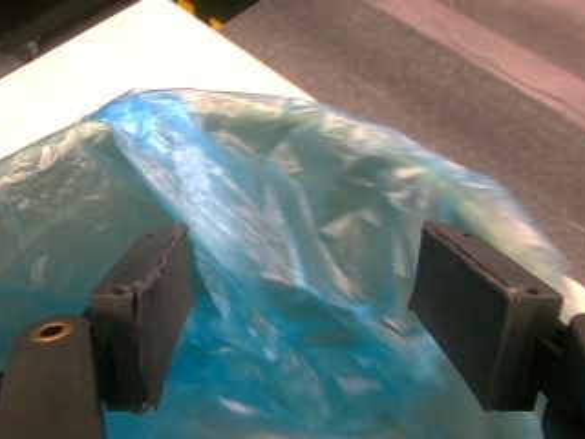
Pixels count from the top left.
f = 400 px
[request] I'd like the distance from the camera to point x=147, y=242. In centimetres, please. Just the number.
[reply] 8.9
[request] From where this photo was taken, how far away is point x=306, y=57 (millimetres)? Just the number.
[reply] 1359
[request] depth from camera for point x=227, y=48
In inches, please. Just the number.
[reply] 17.5
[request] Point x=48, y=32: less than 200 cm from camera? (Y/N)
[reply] Y
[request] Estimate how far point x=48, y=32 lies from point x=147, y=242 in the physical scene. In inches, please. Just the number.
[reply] 59.3
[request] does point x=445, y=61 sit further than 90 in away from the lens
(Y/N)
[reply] N
